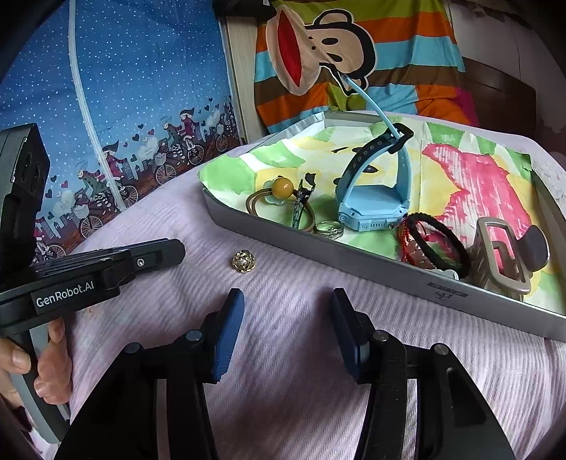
the on-screen vertical direction for getting the yellow bead to the grey tray at 354,262 is down
Sliding the matching gold earring over to the yellow bead would move it in the image in this vertical direction: up.
Moving the blue watch over to the yellow bead requires a horizontal shift in the frame to the left.
For the blue watch to get to the matching gold earring, it must be dragged across the image to the left.
To place the grey tray at 354,262 at the matching gold earring, the robot would have to move it horizontally to the left in the image.
